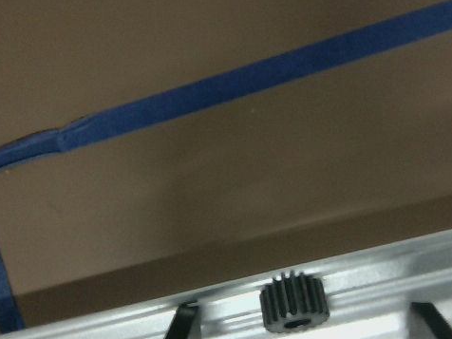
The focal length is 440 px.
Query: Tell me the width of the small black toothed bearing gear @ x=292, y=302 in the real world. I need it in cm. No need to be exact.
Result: 2 cm
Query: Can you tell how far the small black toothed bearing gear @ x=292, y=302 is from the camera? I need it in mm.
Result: 139 mm
